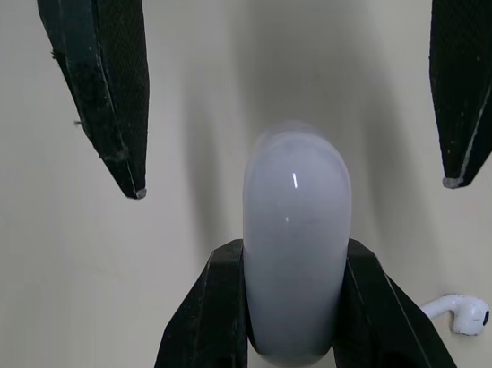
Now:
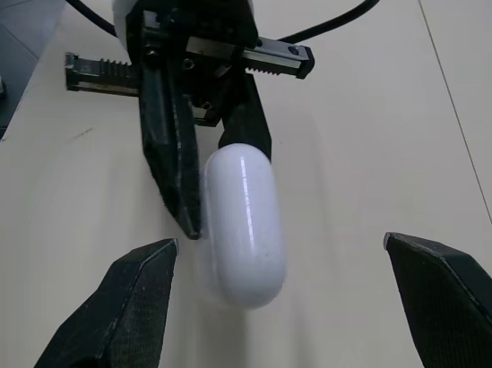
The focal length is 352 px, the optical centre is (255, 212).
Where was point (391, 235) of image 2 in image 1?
on the gripper
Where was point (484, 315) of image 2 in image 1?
on the gripper
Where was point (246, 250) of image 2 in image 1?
moved
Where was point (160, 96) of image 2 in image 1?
moved
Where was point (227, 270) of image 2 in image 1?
moved
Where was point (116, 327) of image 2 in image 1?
on the gripper
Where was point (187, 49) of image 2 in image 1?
out of view
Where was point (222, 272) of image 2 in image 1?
moved
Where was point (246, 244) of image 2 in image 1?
moved
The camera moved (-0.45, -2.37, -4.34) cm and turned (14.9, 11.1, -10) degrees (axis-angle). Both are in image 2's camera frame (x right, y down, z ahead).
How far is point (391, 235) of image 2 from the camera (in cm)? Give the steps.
In image 1: it moves with the camera, so can't triangulate
Estimated depth ≈ 10.0 cm
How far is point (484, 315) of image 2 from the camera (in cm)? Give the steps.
In image 1: it moves with the camera, so can't triangulate
Estimated depth ≈ 6.2 cm
